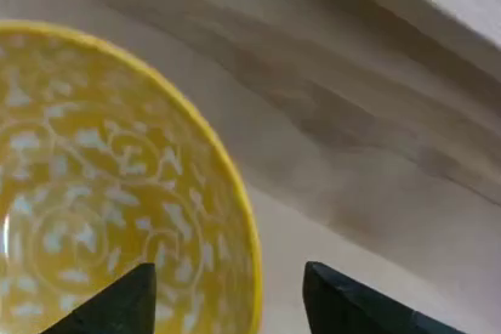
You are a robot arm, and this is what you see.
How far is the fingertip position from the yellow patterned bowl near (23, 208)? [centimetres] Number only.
8.9
